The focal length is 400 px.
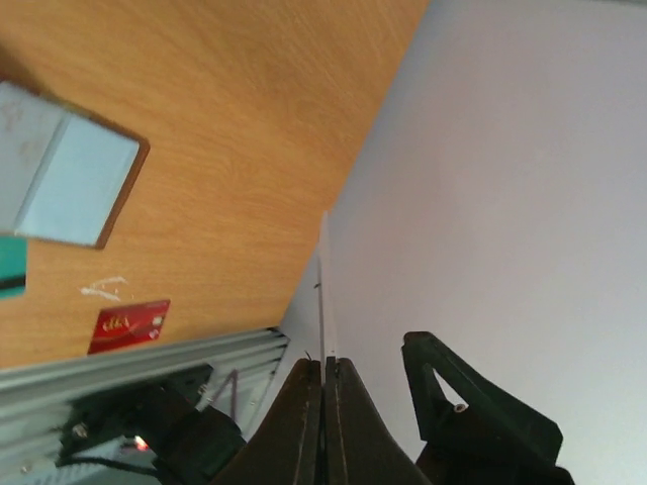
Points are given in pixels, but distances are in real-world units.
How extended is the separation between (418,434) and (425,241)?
0.317m

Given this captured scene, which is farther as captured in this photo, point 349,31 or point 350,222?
point 350,222

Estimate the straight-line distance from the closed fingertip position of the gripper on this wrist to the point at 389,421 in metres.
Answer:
0.647

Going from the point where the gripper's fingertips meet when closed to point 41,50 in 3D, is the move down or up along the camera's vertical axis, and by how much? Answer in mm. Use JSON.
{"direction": "up", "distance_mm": 157}

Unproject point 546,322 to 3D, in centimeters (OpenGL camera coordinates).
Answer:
(33.1, -12.2, -57.6)

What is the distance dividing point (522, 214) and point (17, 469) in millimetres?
684

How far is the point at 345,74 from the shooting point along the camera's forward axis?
54.5 centimetres

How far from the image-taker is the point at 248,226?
514 mm

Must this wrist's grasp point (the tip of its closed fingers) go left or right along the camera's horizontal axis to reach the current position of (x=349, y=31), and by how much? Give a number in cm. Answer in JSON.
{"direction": "right", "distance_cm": 3.7}

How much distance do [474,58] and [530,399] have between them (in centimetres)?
54.2

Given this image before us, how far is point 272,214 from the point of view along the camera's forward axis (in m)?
0.546

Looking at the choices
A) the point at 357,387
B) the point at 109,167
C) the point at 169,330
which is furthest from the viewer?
the point at 169,330

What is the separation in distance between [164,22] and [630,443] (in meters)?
0.729

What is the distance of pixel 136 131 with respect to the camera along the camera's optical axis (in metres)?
0.333

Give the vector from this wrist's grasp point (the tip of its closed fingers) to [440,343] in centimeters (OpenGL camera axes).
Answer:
(5.3, -1.3, -8.2)

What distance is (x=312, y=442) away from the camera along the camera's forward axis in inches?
2.45

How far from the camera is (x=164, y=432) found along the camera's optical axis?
1.420 ft

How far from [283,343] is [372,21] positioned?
558 millimetres

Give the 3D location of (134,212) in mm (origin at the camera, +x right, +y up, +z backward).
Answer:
(-171, 25, -364)

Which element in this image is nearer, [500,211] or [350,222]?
[500,211]

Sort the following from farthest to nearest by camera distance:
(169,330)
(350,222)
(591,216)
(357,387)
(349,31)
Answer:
(350,222) → (591,216) → (349,31) → (169,330) → (357,387)

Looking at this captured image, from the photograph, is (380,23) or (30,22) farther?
(380,23)

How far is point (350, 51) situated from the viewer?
0.530 m

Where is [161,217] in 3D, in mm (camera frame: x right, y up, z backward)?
(-158, 22, -392)

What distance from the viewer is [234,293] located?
1.810ft

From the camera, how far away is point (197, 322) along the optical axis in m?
0.513

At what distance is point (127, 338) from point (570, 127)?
658mm
